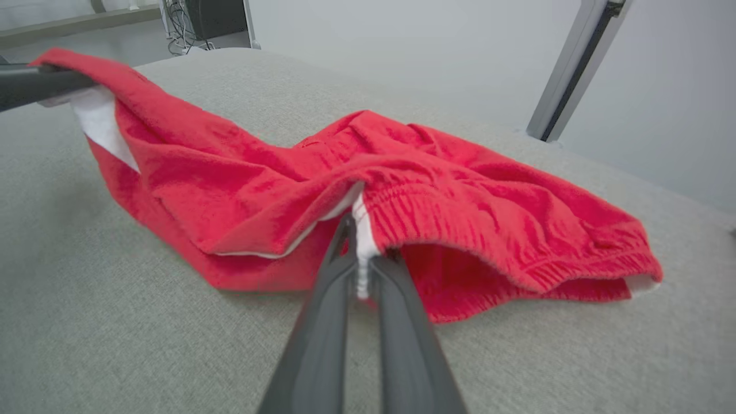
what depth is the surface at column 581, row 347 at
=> About 14.8 centimeters
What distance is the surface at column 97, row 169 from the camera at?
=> About 24.3 centimeters
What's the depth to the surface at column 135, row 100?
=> About 15.3 centimeters
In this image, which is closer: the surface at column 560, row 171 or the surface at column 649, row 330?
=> The surface at column 649, row 330
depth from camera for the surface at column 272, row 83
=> About 39.9 centimeters
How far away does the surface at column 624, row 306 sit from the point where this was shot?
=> About 16.8 centimeters
